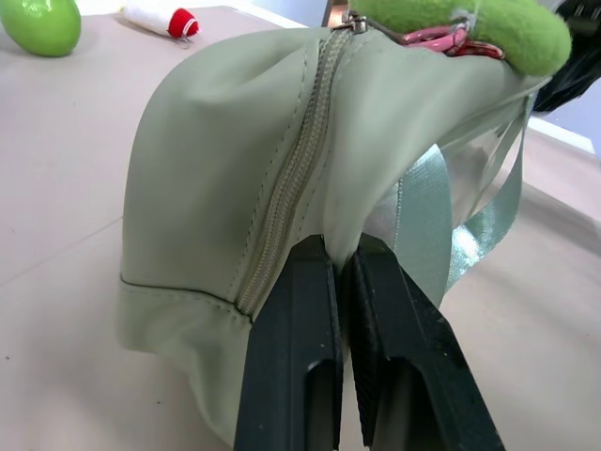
The spot at x=52, y=330 sits deeper in the scene than the spot at x=382, y=95, by 93 millimetres.
The spot at x=306, y=89 appears at a camera distance of 96 millimetres.
For the spot at x=345, y=72 versus the spot at x=255, y=341, closer to the camera is the spot at x=255, y=341.
Judging by eye, the spot at x=162, y=215 is 114 millimetres from the camera.
The 3D distance between the spot at x=345, y=72 and the spot at x=362, y=89 comes to 8 millimetres.
From where the picture was taken, the spot at x=362, y=89 is about 91 millimetres away.
Measured point to point, the spot at x=52, y=330 and the spot at x=255, y=341 are 173 millimetres apart.
